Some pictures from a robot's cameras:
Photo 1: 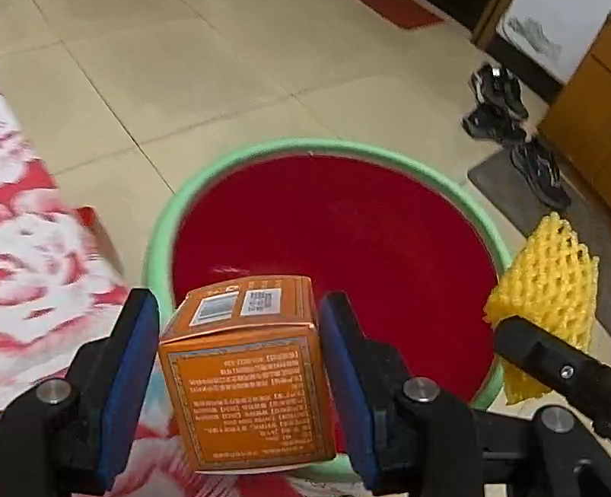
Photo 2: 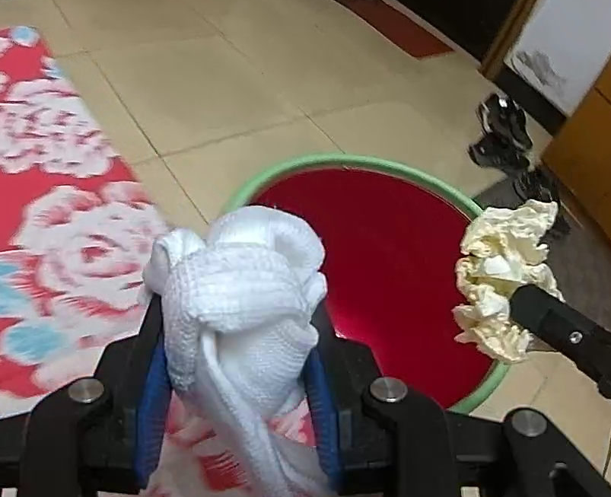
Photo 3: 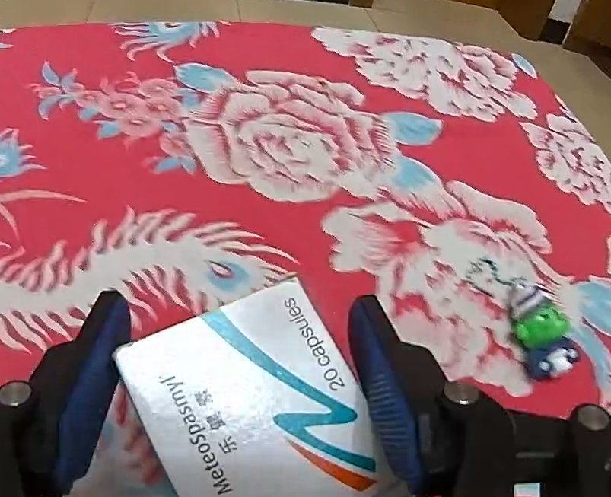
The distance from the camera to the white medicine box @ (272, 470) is 9.6 centimeters.
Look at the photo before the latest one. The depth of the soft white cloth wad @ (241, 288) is 9.4 centimeters.
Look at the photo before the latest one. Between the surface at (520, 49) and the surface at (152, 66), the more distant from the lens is the surface at (520, 49).
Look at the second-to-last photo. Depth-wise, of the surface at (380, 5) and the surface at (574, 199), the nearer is the surface at (574, 199).
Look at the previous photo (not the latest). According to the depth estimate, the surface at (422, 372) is 45.9 centimeters from the camera.
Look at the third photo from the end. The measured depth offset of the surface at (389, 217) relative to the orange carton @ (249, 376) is 27.5 centimeters.
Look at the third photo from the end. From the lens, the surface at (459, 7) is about 216.4 centimeters away.
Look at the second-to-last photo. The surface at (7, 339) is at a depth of 18.7 centimeters.
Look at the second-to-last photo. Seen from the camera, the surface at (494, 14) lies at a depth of 211.0 centimeters.
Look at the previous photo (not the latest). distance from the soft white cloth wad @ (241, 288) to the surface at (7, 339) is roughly 16.2 centimeters
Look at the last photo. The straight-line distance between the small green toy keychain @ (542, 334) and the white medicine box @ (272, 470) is 14.2 centimeters.
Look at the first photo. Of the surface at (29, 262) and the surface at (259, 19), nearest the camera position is the surface at (29, 262).
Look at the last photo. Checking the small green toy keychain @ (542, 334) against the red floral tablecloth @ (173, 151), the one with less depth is the small green toy keychain.
